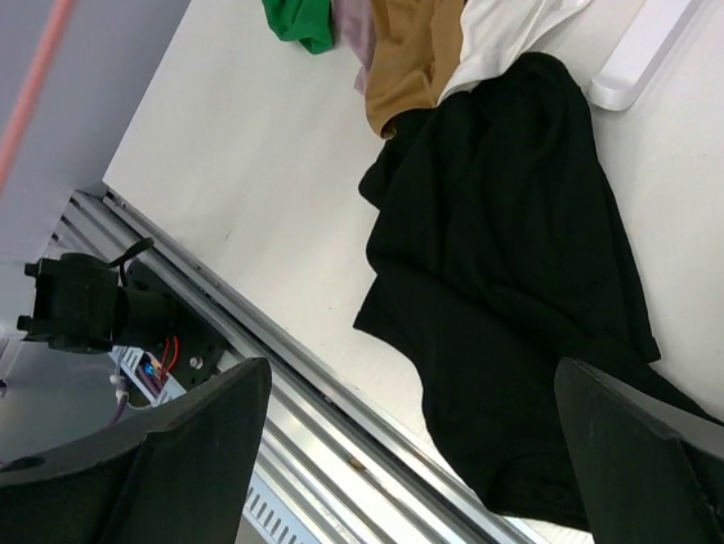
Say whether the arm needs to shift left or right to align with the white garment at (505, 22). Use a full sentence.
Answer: Horizontally, the white garment at (505, 22) is offset from the gripper to the right.
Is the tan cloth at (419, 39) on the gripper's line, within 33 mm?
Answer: no
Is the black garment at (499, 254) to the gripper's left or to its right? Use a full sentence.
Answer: Relative to my fingers, the black garment at (499, 254) is on my right.
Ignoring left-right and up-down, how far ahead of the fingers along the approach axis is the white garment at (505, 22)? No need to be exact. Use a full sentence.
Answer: The gripper's remaining advance to be level with the white garment at (505, 22) is 346 mm.
